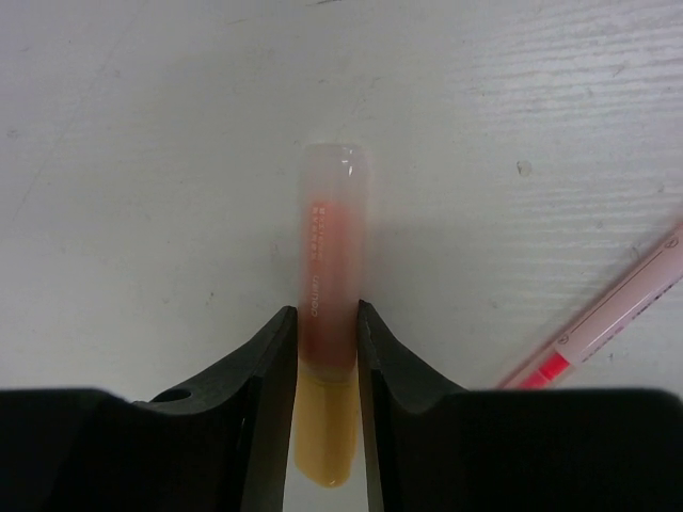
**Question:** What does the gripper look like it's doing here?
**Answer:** It looks like it's picking up a small tube-shaped item from a pale surface.

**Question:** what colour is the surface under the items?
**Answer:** Whitish grey

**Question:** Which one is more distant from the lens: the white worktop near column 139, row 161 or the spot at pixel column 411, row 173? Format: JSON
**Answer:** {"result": "white worktop near column 139, row 161"}

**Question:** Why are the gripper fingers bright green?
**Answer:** They aren't, they're black.

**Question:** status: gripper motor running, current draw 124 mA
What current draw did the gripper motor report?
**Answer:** The gripper motor reported 124 mA.

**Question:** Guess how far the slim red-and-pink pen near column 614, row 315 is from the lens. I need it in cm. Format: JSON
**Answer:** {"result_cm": 13.3}

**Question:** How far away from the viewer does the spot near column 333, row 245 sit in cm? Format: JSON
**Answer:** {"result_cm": 14.8}

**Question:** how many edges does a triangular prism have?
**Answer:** Nine edges

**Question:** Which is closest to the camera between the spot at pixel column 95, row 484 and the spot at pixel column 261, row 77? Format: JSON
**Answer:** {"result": "spot at pixel column 95, row 484"}

